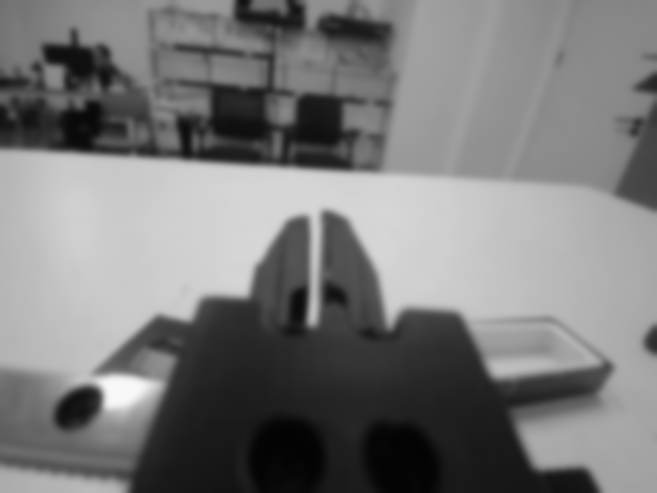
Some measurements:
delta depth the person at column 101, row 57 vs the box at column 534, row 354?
The person at column 101, row 57 is 247 centimetres farther back.
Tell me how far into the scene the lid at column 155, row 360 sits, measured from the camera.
It's 15 centimetres away.
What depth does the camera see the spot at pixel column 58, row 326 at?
Depth: 21 centimetres.
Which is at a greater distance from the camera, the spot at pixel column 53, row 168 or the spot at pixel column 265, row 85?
The spot at pixel column 265, row 85 is farther.
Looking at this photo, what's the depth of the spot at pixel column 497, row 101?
I'd estimate 262 centimetres.
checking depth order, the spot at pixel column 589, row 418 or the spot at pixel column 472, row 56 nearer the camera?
the spot at pixel column 589, row 418
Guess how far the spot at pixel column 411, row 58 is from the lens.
264 centimetres or so.
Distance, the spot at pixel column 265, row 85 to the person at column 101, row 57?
149 centimetres
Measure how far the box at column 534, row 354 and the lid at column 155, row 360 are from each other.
25 centimetres or so.
